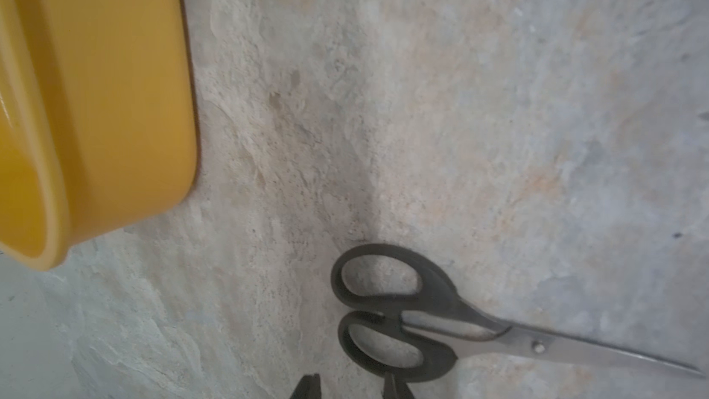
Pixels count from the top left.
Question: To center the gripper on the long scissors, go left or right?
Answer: That's right.

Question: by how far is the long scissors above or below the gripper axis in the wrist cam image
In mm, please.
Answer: 7 mm up relative to the gripper axis.

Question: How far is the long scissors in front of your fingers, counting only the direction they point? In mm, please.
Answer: Approximately 10 mm.

